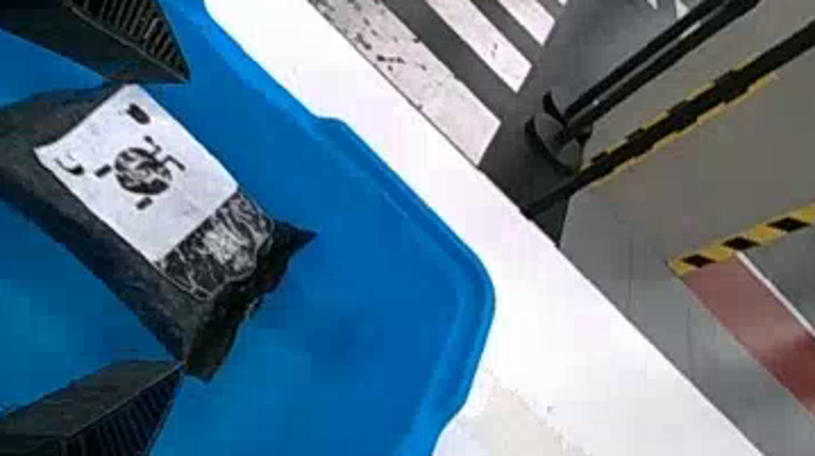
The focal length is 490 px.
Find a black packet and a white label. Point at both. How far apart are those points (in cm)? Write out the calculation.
Black packet: pixel (89, 182), depth ≈ 19.1 cm
White label: pixel (130, 162), depth ≈ 20.3 cm
Difference across the image ≈ 1.4 cm
Depth difference = 20.3 − 19.1 = 1.2 cm
Total distance = √(difference across the image² + depth difference²) = √(1.4² + 1.2²) = 1.8 cm
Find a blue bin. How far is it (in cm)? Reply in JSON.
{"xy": [321, 414], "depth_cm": 22.8}
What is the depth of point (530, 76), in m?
2.57
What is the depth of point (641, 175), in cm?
216.1
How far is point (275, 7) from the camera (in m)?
0.37
